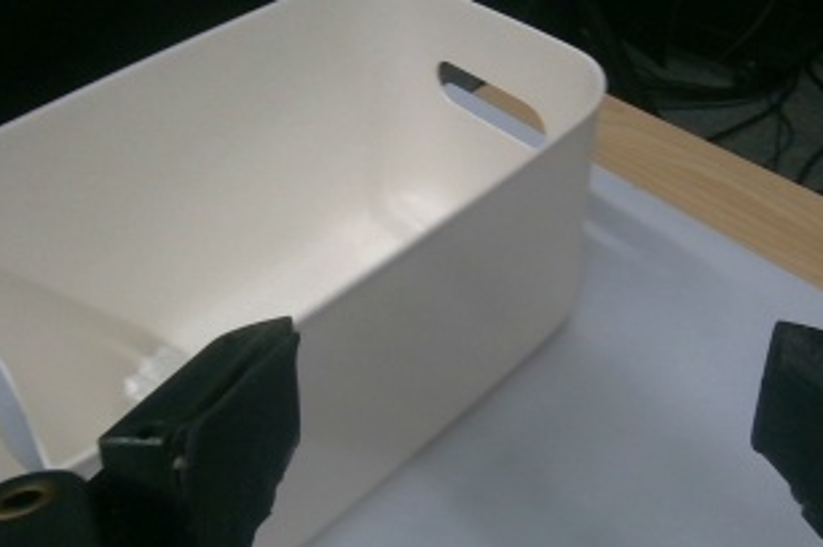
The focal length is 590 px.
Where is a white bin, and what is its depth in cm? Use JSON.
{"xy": [266, 180], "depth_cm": 34.6}
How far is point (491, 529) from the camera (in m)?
0.272
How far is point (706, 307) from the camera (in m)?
0.336
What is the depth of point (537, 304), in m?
0.281
